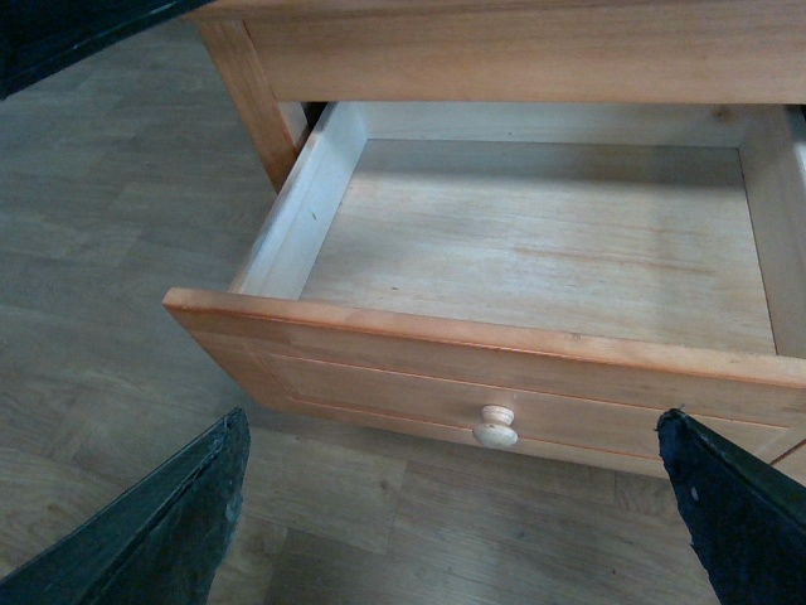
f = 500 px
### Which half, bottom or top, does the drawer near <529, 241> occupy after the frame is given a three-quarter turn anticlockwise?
Bottom.

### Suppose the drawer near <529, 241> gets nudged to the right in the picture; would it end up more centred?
No.

